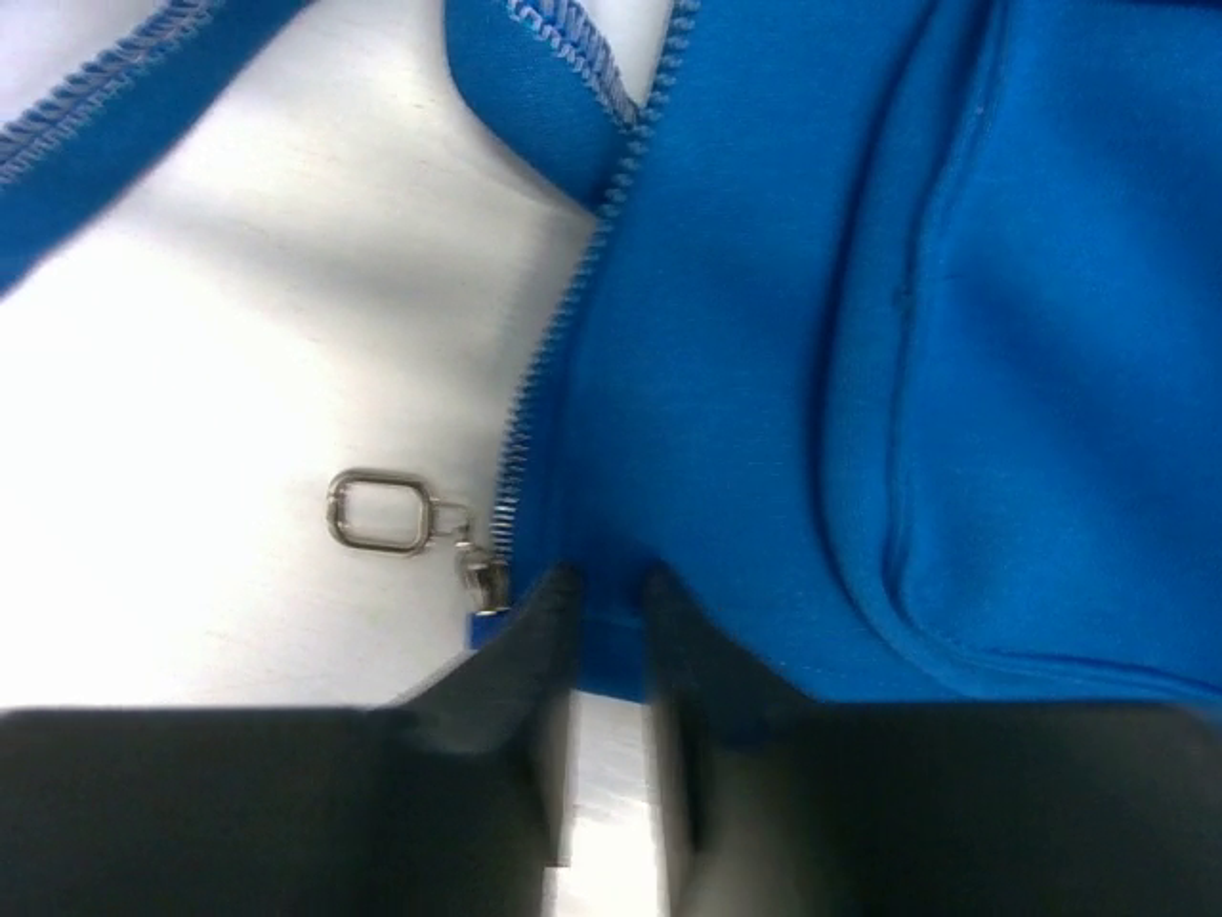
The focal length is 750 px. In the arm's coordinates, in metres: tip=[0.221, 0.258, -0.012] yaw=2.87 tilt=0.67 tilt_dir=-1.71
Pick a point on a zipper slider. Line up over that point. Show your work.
Zipper slider: pixel (485, 574)
Spot straight below the gripper: (610, 581)
Offset right in the image ≈ -0.024 m
Offset up in the image ≈ 0.002 m
Image right, in the arm's axes = (cos(yaw), sin(yaw)) = (cos(2.87), sin(2.87)) = (-0.963, 0.268)
Image up, in the arm's axes = (-sin(yaw), cos(yaw)) = (-0.268, -0.963)
Move = offset right * image right + offset up * image up = -0.024 * (-0.963, 0.268) + 0.002 * (-0.268, -0.963) = (0.023, -0.008) m
New position = tip + move = (0.221, 0.258) + (0.023, -0.008) = (0.244, 0.250) m
Length of the move = sqrt(0.023^2 + (-0.008)^2) = 0.024 m
Already lined up (within 0.02 m)? 0.024 >= 0.02, so no
